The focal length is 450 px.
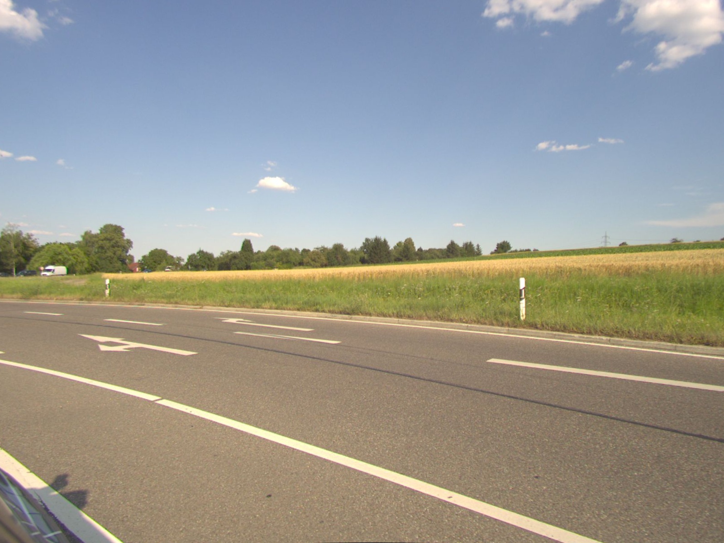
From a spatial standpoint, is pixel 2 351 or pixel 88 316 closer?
pixel 2 351

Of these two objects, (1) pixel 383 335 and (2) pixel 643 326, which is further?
(1) pixel 383 335

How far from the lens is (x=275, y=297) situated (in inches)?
647

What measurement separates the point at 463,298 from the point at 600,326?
17.0 ft

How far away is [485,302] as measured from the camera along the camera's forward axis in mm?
12494

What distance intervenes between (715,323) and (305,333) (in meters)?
7.79

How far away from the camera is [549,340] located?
27.5 ft

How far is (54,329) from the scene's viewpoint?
1235 centimetres

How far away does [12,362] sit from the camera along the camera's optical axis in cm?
769

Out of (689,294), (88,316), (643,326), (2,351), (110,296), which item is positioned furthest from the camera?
(110,296)

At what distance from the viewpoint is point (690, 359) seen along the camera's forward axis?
256 inches

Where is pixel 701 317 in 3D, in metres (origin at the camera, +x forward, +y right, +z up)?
(8.43, 6.47, -0.86)

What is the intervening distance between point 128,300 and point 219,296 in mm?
4317

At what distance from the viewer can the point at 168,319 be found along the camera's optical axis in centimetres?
1454

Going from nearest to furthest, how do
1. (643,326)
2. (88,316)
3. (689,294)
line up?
(643,326)
(689,294)
(88,316)

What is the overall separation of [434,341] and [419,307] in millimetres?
3318

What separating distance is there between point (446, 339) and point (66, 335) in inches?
355

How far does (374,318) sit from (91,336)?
6.82 m

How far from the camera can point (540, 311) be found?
9.77 meters

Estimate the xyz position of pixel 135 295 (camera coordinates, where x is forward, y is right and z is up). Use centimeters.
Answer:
(2071, -1023, -104)

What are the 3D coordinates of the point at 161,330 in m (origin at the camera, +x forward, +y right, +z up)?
(11.50, -5.04, -1.44)

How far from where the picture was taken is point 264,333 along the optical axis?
10.4 meters
